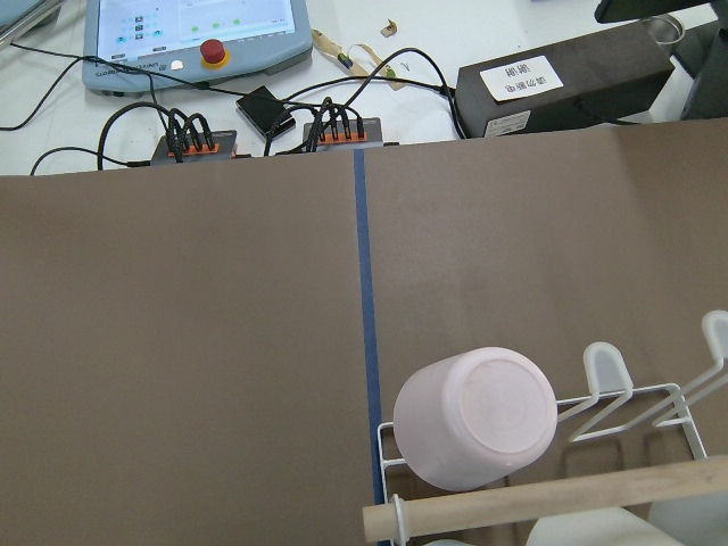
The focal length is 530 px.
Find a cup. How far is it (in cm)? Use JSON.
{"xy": [476, 412], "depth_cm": 24.7}
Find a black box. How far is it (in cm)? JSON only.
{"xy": [612, 71], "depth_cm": 58.4}
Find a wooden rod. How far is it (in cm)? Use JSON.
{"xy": [519, 503], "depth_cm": 21.4}
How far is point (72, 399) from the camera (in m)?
0.420
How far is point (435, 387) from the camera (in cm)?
25.6
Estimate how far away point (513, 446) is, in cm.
24.3
